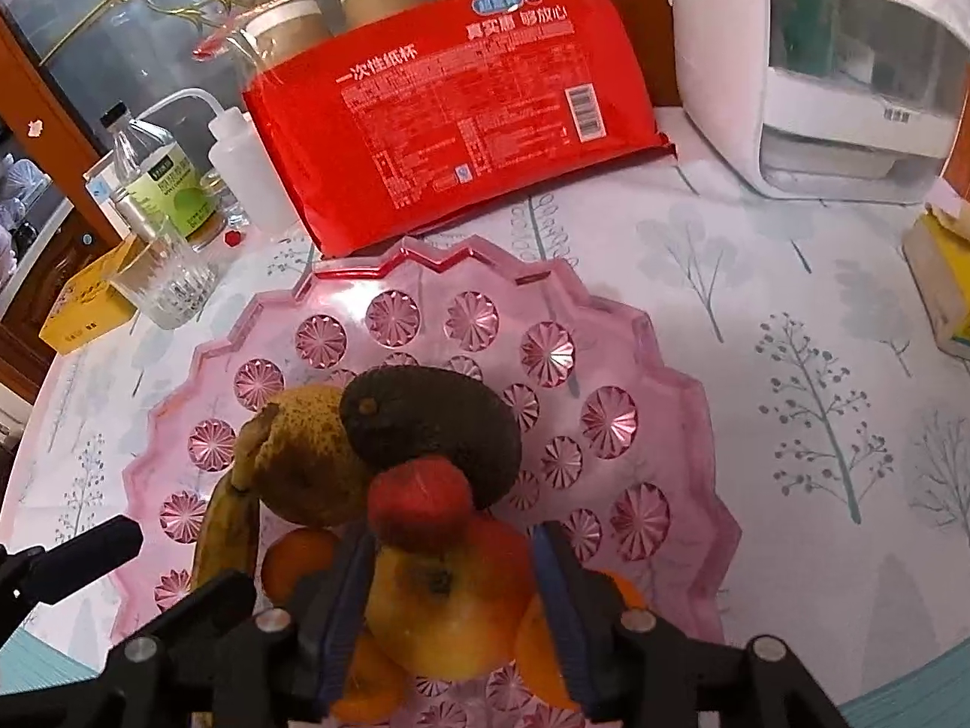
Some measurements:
Query: Give the depth of the dark avocado relative to the camera. (Unit: cm)
Result: 16.2cm
Query: With the gripper opened to 7cm, will the small red fruit fit between the fingers?
Result: Yep
